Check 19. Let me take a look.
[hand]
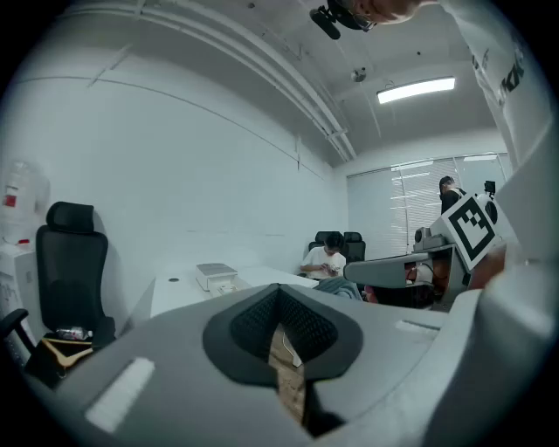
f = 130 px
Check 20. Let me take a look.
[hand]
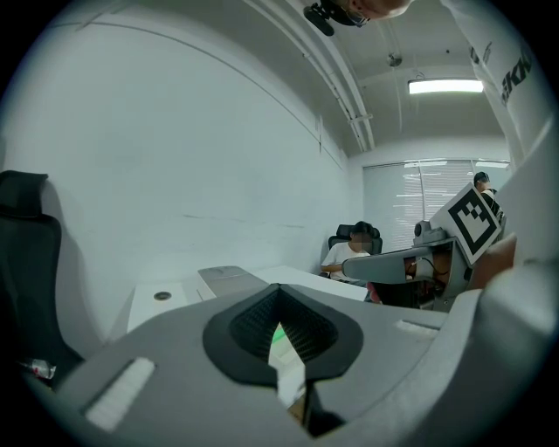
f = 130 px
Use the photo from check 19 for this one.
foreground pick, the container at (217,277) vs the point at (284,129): The container at (217,277).
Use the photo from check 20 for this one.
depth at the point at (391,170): 2.04m.
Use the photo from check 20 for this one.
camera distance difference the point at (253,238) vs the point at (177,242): 0.31m.
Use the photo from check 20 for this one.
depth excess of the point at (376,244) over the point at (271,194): 0.87m.
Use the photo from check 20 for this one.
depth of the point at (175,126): 0.45m.
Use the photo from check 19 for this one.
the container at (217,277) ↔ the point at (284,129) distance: 2.04m.
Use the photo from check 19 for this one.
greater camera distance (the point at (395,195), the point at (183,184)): The point at (395,195).
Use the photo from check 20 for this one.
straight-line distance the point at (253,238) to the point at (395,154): 3.09m.
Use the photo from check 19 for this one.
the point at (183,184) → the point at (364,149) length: 3.39m.
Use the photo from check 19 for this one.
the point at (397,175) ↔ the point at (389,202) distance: 0.57m.
